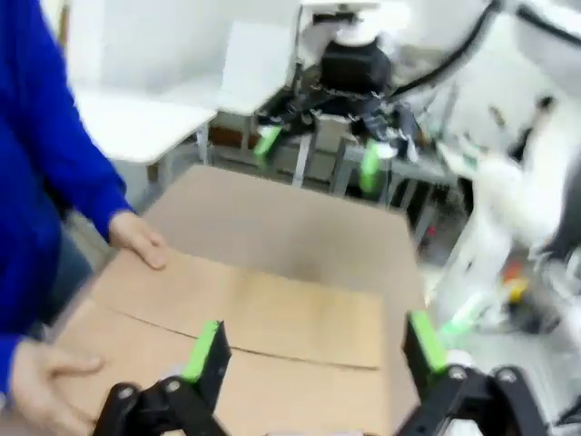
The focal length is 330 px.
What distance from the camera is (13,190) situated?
335 millimetres

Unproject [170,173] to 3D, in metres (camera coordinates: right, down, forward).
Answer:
(-0.446, -0.182, 1.158)

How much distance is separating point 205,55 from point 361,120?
106.95 inches

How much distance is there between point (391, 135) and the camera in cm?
27.1

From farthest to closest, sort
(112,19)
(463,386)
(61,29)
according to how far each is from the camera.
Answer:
(61,29), (112,19), (463,386)

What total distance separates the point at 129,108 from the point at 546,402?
1.691 m

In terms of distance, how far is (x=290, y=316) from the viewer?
0.379 meters

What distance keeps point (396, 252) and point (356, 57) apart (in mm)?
502

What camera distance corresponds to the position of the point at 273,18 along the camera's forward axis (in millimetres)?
2628

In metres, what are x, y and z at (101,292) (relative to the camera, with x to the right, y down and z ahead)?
(-0.227, 0.084, 0.344)

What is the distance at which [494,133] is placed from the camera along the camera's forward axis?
3.062m

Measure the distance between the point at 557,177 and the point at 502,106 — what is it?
3222mm

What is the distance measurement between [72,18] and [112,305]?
201.8 cm

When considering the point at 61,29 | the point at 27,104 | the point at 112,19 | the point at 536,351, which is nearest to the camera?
the point at 27,104

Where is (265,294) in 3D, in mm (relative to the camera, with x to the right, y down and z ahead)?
(-31, 89, 402)

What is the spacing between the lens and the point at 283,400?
28.8cm

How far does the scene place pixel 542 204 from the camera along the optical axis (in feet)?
1.634

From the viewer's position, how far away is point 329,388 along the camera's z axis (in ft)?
1.002

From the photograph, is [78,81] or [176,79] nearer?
[78,81]

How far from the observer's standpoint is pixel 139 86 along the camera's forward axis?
6.285 feet

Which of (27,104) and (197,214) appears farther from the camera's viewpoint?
(197,214)

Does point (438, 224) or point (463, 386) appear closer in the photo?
point (463, 386)

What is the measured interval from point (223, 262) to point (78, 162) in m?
0.302
